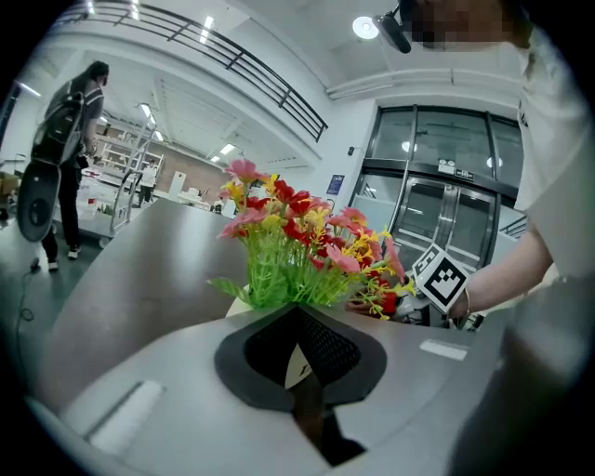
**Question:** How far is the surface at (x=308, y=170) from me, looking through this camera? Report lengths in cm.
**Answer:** I'd estimate 341.3 centimeters.

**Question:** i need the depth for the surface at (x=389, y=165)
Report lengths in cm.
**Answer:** It's 230.2 centimeters away.

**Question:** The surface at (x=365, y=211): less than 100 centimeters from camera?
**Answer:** Nope

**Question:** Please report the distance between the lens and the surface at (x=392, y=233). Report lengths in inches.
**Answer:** 85.7 inches.

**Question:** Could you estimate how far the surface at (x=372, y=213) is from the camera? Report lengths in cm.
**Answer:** I'd estimate 251.7 centimeters.

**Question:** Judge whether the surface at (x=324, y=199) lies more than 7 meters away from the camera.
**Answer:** Nope

